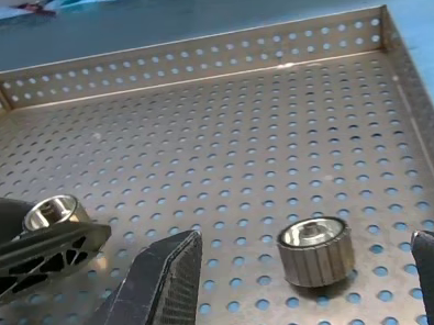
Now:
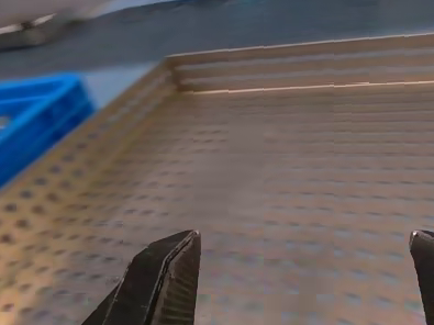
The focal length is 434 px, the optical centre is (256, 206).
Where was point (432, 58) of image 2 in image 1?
[238, 52]
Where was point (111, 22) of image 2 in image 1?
out of view
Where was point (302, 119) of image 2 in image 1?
[134, 117]
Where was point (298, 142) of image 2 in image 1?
[131, 138]
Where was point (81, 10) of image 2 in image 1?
out of view
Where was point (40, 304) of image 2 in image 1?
out of view
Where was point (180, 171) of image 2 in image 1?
[20, 181]
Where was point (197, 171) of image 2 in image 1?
[37, 178]
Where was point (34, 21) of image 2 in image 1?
out of view
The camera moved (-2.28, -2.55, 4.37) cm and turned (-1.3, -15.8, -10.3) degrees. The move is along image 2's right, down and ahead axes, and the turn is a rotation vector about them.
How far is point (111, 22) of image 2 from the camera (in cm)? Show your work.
Same point in image 1: out of view, so can't triangulate
Depth by eye: about 80.3 cm
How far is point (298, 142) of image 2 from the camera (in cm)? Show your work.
Same point in image 1: (131, 138)
Lens distortion: small
With the camera's turn undone = (131, 138) rotated by (1.3, 15.8, 10.3) degrees = (268, 120)
Parallax in x = 268 - 298 = -30 px
Pixels from centre = 268 - 256 = 12 px
Depth = (focal length * move right - pixels from centre * move ahead) / parallax = (434 * (-2.28) - 12 * 4.37) / (-30) = (-989.52 - 52.44) / (-30) = -1041.96 / (-30) = 34.7 cm
